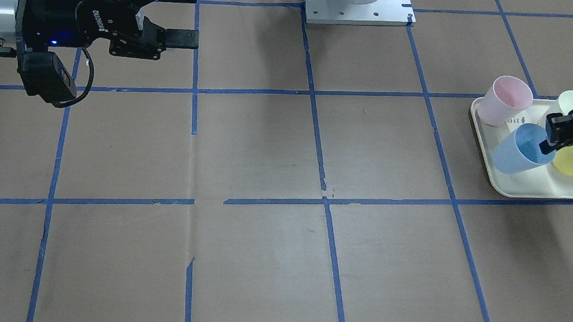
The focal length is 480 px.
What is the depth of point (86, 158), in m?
0.890
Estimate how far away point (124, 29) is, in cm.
51.4
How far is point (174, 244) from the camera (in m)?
0.813
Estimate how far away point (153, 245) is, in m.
0.807
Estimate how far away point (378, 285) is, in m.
0.797
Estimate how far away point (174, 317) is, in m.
0.751
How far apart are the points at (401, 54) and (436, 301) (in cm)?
51.6
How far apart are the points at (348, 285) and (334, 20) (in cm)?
58.1
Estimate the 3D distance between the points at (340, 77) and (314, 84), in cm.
5.9
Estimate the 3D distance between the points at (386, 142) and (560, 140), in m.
0.282
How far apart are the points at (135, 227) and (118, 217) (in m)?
0.034
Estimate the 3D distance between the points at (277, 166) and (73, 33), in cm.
51.2
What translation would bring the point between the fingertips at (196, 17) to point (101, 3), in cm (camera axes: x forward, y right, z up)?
-3.9, -9.1, 0.4
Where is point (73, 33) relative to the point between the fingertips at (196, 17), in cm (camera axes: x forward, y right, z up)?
-2.9, -12.1, -2.3
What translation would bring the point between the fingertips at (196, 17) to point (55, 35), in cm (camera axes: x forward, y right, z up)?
-2.7, -14.1, -2.4
